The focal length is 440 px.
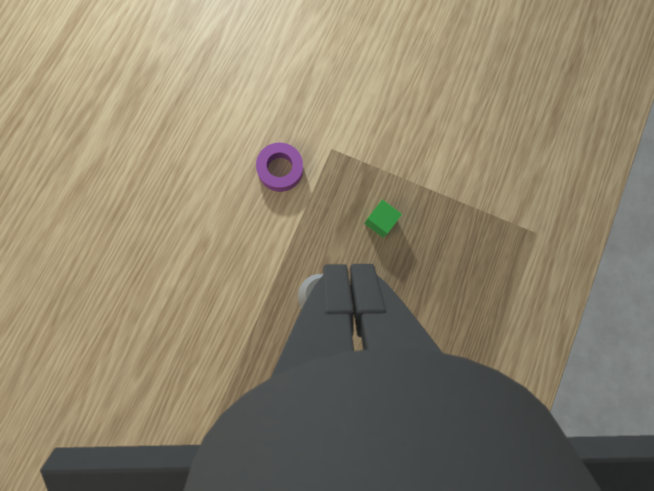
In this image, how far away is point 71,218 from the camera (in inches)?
21.35

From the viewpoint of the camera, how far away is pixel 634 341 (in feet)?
3.966

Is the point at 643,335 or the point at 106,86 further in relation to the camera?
the point at 643,335

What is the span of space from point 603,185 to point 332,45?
40.4cm

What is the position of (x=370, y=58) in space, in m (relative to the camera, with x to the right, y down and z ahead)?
(0.058, -0.252, 0.597)

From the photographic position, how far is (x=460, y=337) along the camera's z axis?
540 mm

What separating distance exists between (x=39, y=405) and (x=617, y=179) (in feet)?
2.508

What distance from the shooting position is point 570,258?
564 millimetres

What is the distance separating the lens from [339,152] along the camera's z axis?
1.877ft

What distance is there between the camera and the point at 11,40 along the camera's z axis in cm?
57.7

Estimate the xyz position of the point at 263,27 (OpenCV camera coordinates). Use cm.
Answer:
(-8.5, -29.3, 59.7)

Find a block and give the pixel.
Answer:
(382, 218)

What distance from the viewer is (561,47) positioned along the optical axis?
61.4 centimetres

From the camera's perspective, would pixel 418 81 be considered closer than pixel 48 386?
No

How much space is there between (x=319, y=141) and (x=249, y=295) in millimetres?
215

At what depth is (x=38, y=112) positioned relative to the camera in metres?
0.563

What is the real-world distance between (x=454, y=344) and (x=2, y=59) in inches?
26.70

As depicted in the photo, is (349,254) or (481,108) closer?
(349,254)
